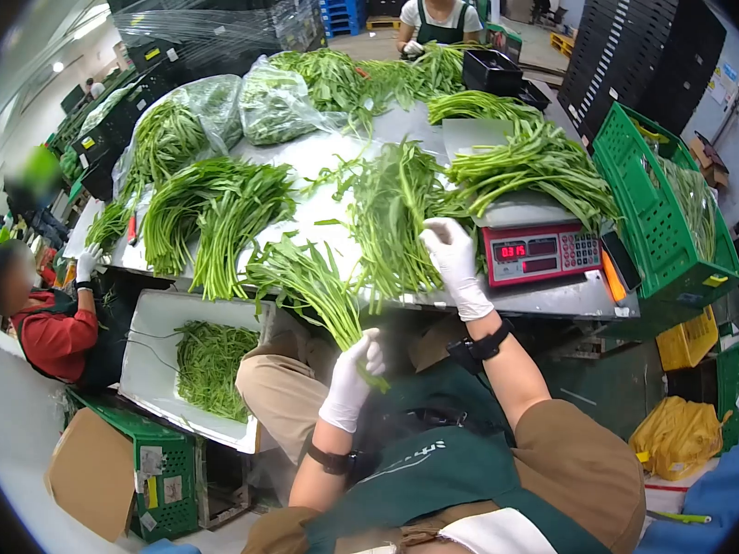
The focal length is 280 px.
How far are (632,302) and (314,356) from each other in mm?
1055

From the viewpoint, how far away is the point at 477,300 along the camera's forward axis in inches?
15.88

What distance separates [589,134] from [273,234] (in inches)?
59.18

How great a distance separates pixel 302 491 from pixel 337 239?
491 mm

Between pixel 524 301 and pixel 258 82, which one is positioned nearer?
pixel 524 301

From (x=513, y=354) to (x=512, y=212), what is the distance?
0.263 m

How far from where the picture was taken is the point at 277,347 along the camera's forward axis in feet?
2.365

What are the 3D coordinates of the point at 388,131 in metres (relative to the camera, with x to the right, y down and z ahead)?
(0.054, -0.428, 0.761)

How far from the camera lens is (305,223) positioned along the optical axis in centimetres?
64.0

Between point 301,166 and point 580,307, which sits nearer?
point 580,307

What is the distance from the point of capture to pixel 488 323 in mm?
406

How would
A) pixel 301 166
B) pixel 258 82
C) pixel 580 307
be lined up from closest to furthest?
pixel 580 307, pixel 301 166, pixel 258 82

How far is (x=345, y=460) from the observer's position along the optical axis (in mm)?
385

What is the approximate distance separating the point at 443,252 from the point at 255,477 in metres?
1.257

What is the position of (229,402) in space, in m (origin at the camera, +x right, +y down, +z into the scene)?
(-0.545, 0.485, 0.922)

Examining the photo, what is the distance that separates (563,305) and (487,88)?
71.9 cm

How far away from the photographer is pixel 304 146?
0.759 metres

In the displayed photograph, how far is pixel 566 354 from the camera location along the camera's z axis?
114.8 centimetres

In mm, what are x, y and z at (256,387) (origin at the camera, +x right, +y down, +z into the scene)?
(-236, 231, 528)

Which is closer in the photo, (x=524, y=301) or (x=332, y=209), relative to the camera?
(x=524, y=301)

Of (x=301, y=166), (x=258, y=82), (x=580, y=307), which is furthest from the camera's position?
(x=258, y=82)

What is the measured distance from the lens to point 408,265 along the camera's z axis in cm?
53.5

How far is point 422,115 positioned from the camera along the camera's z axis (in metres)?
0.784
